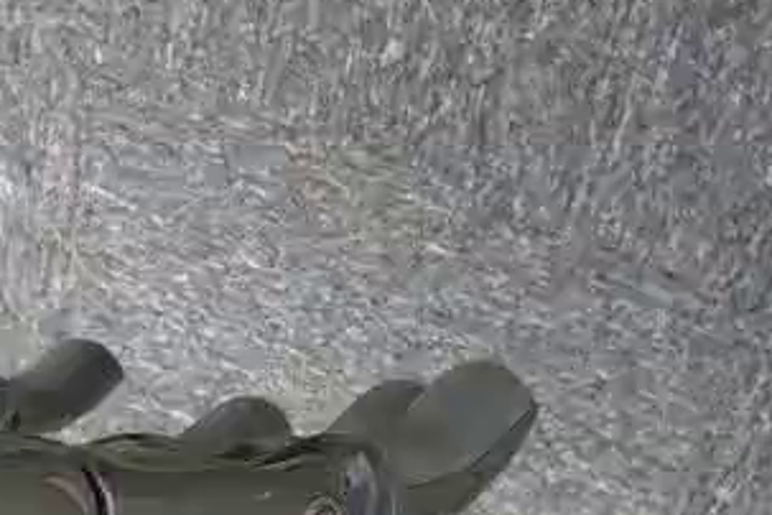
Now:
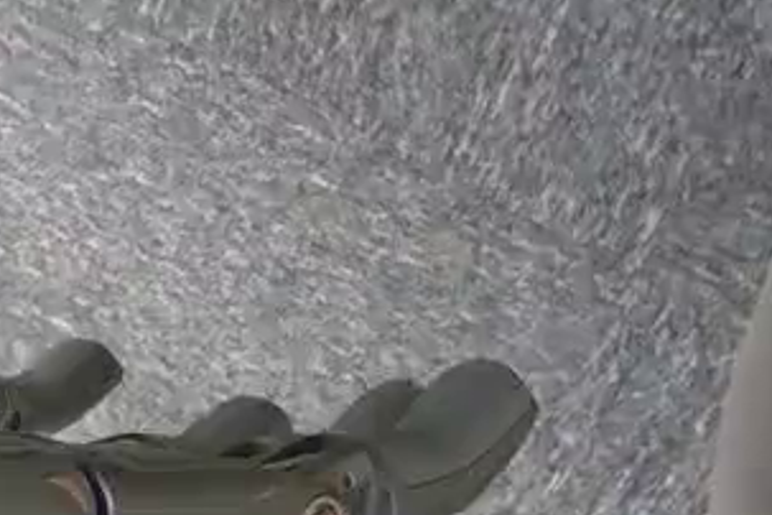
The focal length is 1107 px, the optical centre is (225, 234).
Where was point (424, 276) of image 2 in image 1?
[553, 336]
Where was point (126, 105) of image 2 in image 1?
[231, 191]
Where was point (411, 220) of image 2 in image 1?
[534, 280]
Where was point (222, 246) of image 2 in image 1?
[341, 323]
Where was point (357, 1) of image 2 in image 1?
[458, 64]
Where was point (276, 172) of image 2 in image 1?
[391, 243]
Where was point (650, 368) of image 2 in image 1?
out of view
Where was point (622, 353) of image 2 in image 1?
out of view
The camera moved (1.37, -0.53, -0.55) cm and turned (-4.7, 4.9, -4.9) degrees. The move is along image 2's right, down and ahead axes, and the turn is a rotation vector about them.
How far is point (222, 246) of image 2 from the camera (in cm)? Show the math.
Match in image 1: (341, 323)
Lens distortion: small
With the camera's turn undone = (341, 323) rotated by (4.7, -4.9, 4.9) degrees = (242, 237)
Shift in x = 242 - 222 = 20 px
Pixels from centre = 242 - 225 = 17 px
Depth = (focal length * move right - pixels from centre * move ahead) / shift = (1107 * 1.37 - 17 * (-0.55)) / 20 = (1516.59 - (-9.35)) / 20 = 1525.94 / 20 = 76.3 cm
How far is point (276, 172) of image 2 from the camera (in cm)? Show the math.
Match in image 1: (391, 243)
Lens distortion: small
With the camera's turn undone = (391, 243) rotated by (4.7, -4.9, 4.9) degrees = (298, 162)
Shift in x = 298 - 276 = 22 px
Pixels from centre = 298 - 225 = 73 px
Depth = (focal length * move right - pixels from centre * move ahead) / shift = (1107 * 1.37 - 73 * (-0.55)) / 22 = (1516.59 - (-40.15)) / 22 = 1556.74 / 22 = 70.8 cm
